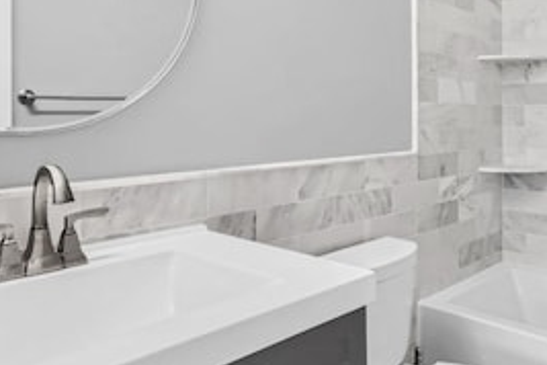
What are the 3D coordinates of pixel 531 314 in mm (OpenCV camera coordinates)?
(1162, 584, 2428)

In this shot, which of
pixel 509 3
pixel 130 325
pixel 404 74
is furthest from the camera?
pixel 509 3

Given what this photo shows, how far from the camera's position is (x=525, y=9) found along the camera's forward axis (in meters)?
2.41

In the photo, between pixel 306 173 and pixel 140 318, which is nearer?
pixel 140 318

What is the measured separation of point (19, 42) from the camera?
47.4 inches

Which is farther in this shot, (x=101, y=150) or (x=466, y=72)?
(x=466, y=72)

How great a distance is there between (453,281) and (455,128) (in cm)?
65

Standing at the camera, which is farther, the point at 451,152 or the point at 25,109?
the point at 451,152

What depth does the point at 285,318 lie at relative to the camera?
2.88ft

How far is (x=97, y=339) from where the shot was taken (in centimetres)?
115

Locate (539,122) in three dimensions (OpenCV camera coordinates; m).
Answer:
(1.24, -0.28, 2.42)

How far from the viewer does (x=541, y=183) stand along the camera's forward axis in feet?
8.02

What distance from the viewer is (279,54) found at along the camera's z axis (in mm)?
1635

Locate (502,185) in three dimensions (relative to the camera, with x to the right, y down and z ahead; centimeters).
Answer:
(111, 1, 256)

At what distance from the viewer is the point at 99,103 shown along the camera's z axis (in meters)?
1.30

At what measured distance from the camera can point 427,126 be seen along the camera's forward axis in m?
2.13

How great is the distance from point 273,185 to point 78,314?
64 cm

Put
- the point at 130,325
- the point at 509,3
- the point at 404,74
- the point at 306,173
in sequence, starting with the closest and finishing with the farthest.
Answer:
1. the point at 130,325
2. the point at 306,173
3. the point at 404,74
4. the point at 509,3

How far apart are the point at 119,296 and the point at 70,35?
0.56m

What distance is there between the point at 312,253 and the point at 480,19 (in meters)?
1.41

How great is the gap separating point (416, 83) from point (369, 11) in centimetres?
36

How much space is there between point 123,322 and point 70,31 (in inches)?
24.6

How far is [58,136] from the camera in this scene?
1266mm
